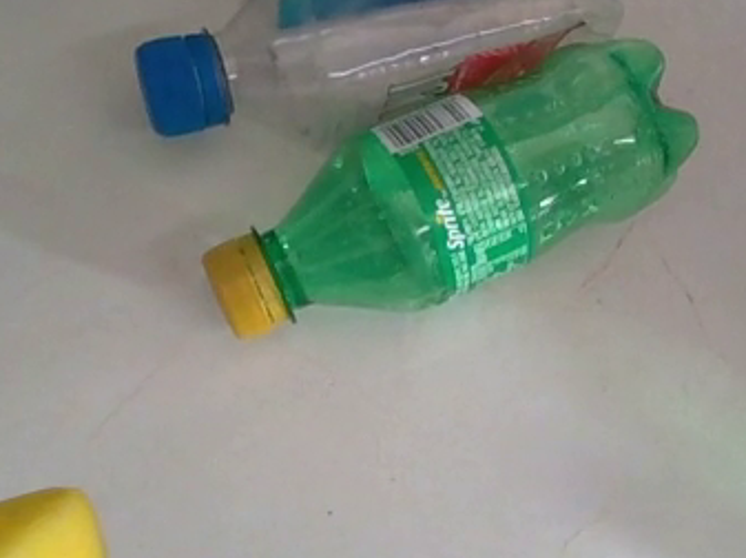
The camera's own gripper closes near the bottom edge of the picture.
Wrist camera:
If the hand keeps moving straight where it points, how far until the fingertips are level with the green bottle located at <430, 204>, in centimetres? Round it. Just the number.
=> 16
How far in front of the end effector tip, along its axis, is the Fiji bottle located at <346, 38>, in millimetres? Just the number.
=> 192
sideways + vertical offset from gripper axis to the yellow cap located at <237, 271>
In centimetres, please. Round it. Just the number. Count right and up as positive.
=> -6, -5
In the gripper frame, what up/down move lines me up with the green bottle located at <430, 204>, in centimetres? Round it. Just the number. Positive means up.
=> -4
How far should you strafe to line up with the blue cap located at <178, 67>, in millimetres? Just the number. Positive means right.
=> -83
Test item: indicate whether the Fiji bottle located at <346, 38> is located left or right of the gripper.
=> left
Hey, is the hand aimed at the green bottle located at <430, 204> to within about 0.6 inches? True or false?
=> False
